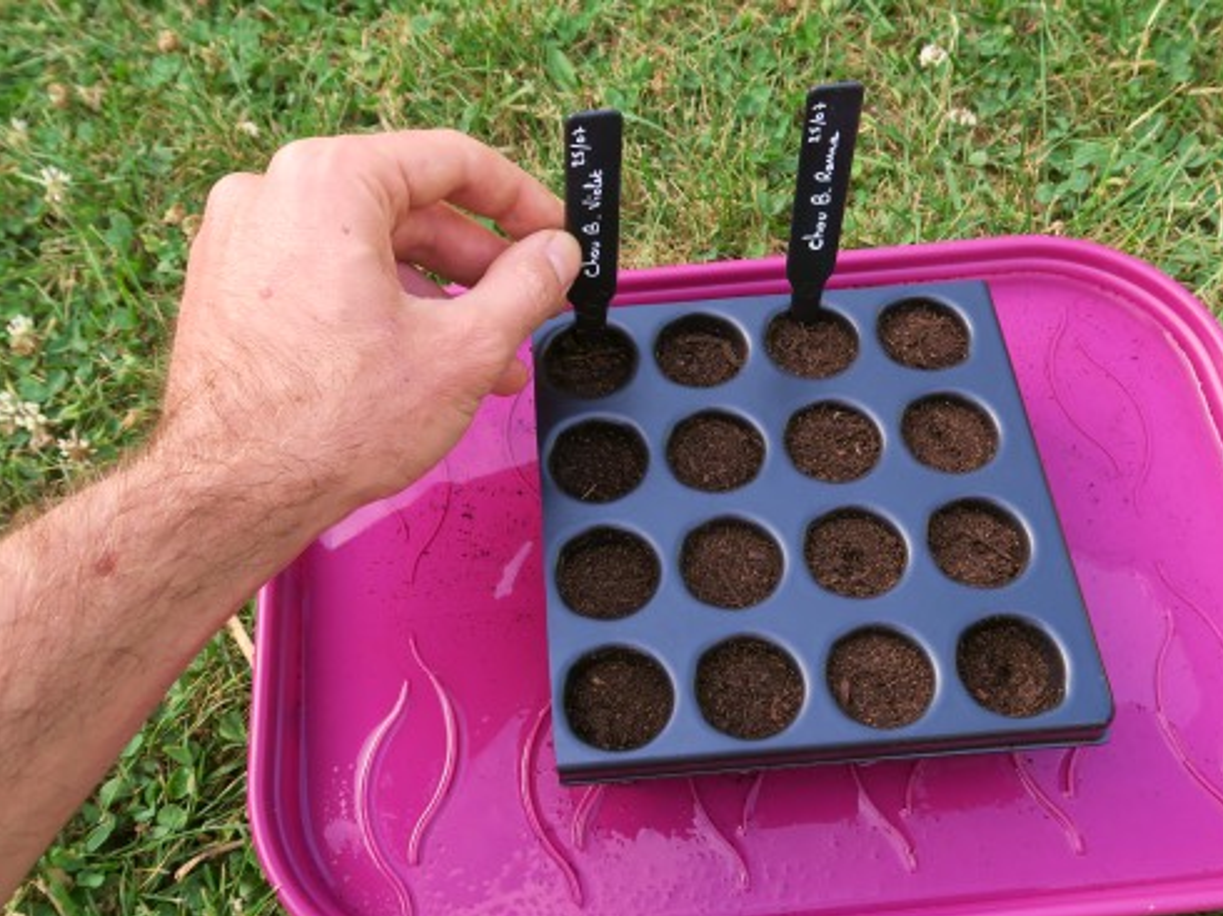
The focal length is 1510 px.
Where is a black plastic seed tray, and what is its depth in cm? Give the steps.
Position in the image: (799, 542)
Endpoints: (545, 482), (1079, 602)
Apparent size = √((1079 - 545)² + (602 - 482)²) = 547 px
Real size ≈ 19.0 cm
Distance = focal length × real size / apparent size = 1510 × 19.0 / 547 = 52.4 cm
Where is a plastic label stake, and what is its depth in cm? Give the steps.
Position in the image: (822, 190)
Endpoints: (802, 320), (839, 83)
Apparent size = √((839 - 802)² + (320 - 83)²) = 240 px
Real size ≈ 8.0 cm
Distance = focal length × real size / apparent size = 1510 × 8.0 / 240 = 50.3 cm
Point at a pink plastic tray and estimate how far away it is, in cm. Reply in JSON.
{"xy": [829, 847], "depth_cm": 52.9}
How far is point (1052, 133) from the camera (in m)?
0.701
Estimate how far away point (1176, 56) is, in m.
0.704
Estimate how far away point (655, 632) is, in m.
0.508
